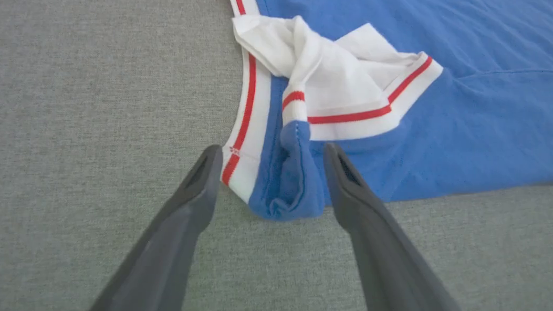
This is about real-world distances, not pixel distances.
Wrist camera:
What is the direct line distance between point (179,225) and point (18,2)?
219 mm.
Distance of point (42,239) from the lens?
120 mm.
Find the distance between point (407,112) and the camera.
167 mm.
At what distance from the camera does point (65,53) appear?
150 mm.
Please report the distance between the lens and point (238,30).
164 mm.
